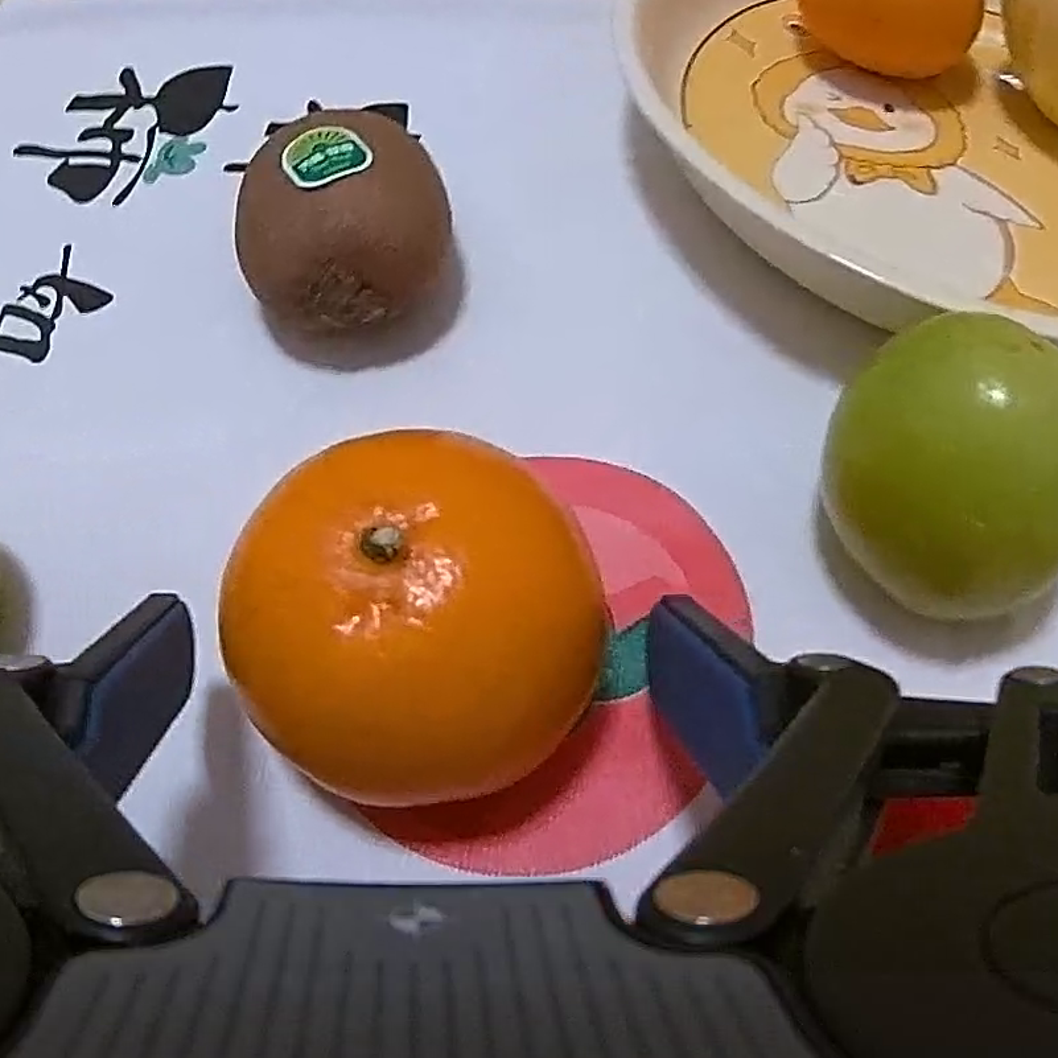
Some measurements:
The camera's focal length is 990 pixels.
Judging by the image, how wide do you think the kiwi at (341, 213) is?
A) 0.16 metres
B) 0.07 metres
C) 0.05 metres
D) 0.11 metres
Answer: C
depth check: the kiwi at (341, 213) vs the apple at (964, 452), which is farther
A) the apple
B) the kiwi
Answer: B
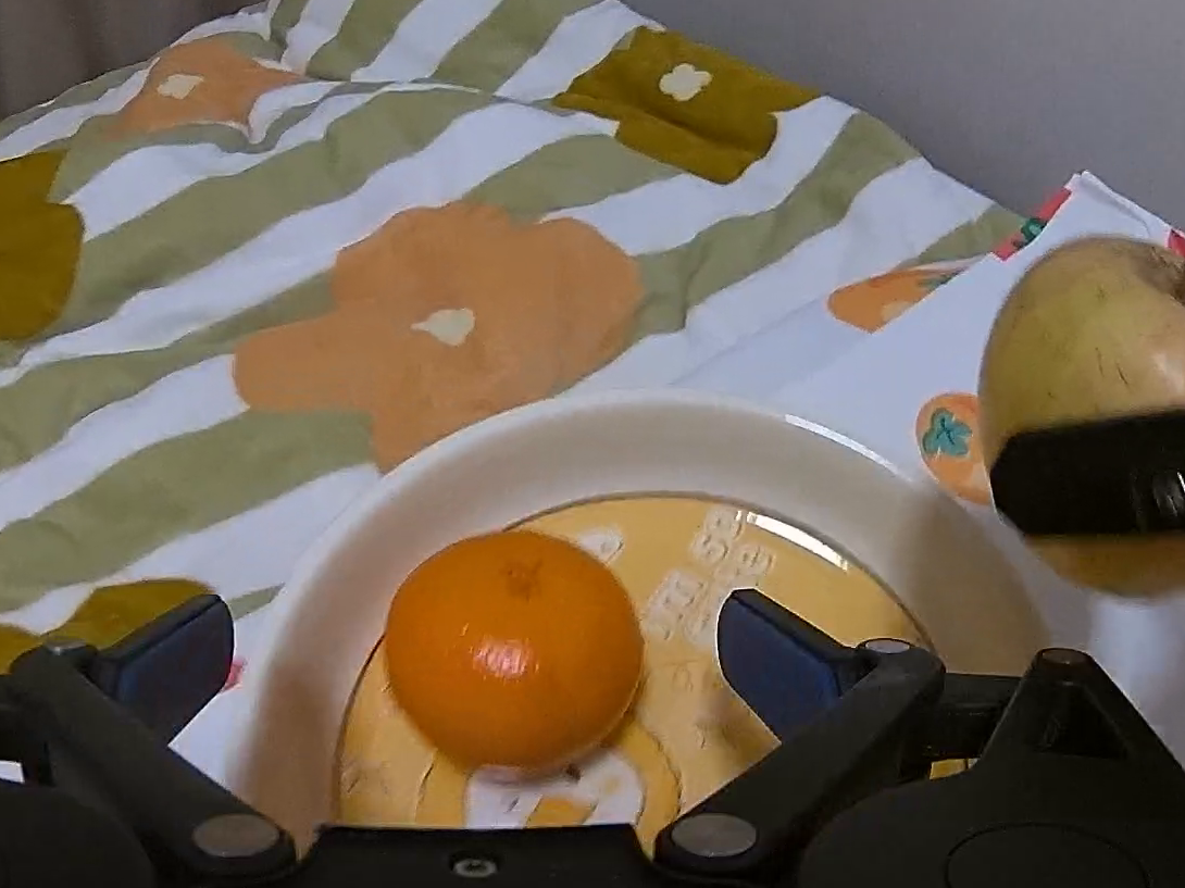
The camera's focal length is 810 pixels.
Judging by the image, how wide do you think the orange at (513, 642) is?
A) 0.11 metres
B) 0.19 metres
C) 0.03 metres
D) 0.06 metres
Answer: D
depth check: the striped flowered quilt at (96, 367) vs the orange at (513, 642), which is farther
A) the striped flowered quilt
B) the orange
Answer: A
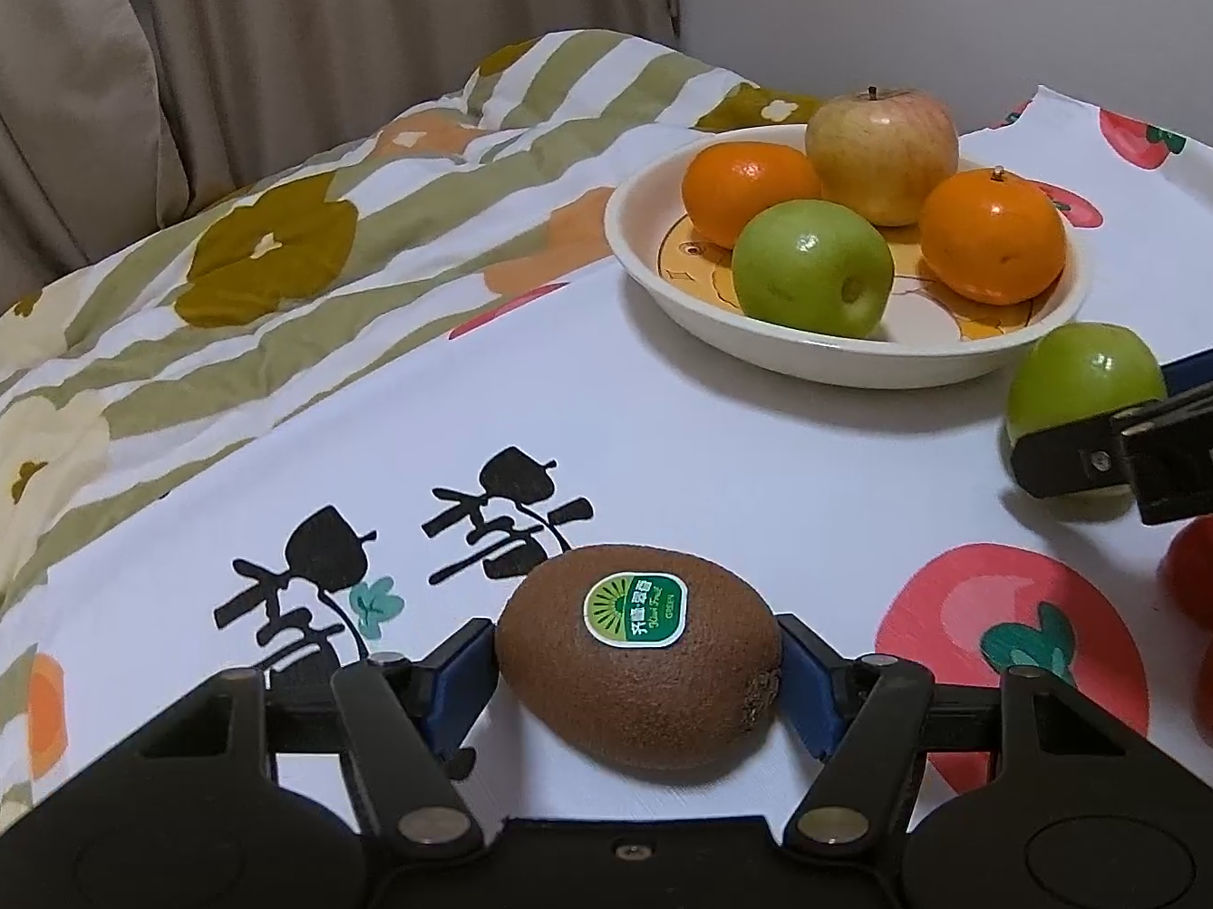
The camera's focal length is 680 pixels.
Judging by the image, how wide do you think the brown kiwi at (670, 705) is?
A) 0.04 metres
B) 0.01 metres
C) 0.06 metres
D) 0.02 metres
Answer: C
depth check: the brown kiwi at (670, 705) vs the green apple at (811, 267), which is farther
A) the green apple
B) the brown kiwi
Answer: A
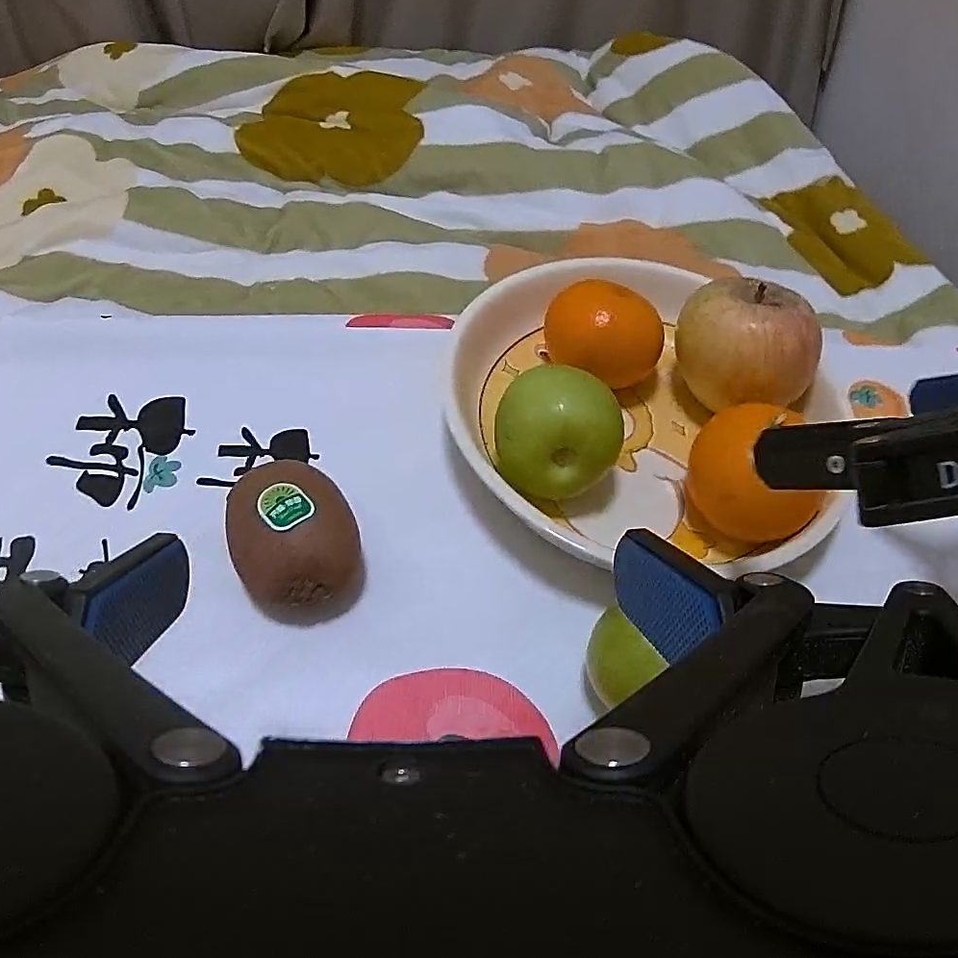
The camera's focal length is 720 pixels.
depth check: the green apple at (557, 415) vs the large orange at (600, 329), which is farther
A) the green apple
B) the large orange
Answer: B
